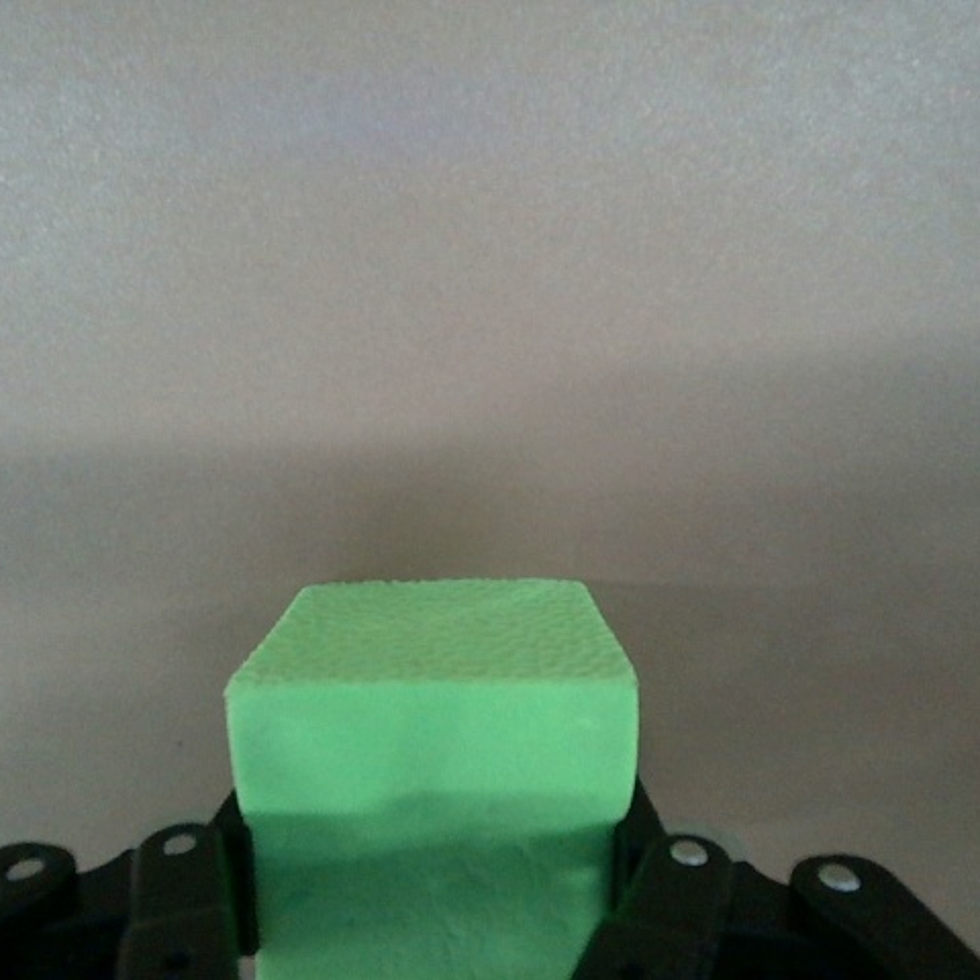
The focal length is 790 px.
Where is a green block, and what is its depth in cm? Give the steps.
Location: (435, 733)
Edges: (235, 779), (633, 779)
Size in the image = 633 - 235 = 398 px
Real size ≈ 6.0 cm
Depth = focal length × real size / size in the image = 790 × 6.0 / 398 = 11.9 cm
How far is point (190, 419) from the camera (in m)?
0.16
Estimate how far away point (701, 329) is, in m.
0.15
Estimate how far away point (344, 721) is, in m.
0.12
